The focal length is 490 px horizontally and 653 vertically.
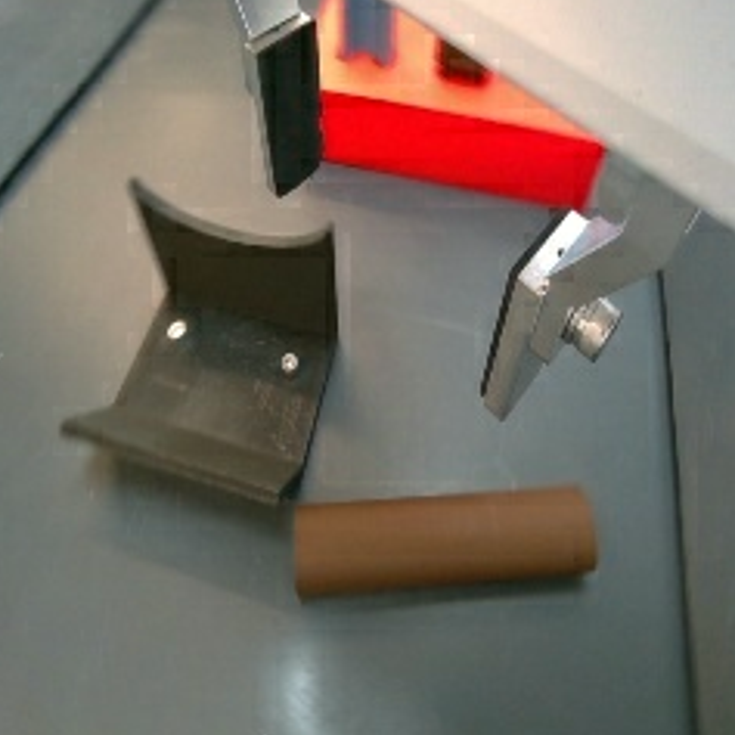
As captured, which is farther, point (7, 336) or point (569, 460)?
point (7, 336)

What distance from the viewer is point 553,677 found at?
0.765 ft

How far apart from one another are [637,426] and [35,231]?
431 millimetres

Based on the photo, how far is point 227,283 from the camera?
11.87 inches

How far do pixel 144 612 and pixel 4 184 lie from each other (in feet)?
0.984

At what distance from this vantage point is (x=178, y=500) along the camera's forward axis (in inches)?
10.63

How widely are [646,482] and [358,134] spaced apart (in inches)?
10.50

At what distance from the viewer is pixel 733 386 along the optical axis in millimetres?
268

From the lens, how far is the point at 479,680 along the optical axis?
232mm

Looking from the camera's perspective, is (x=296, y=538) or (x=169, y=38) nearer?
(x=296, y=538)

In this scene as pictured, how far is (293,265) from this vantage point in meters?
0.278

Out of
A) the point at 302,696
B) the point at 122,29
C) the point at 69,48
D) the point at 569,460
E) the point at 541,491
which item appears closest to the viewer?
the point at 302,696

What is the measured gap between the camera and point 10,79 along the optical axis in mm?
390

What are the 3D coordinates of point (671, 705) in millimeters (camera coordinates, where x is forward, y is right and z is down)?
(228, 143, 120)

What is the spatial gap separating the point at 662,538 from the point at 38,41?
547 mm

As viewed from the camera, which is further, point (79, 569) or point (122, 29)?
point (122, 29)

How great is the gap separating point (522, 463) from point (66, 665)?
9.82 inches

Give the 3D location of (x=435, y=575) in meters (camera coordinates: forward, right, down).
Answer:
(0.237, 0.033, 0.076)

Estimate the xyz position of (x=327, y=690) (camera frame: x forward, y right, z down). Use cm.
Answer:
(23.1, -1.9, 11.5)

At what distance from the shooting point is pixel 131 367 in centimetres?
30.0

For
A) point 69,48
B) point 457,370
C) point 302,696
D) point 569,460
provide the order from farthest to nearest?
point 69,48 → point 457,370 → point 569,460 → point 302,696

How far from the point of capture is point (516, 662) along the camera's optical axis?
0.775 feet

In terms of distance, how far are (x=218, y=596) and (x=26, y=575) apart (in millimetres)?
103
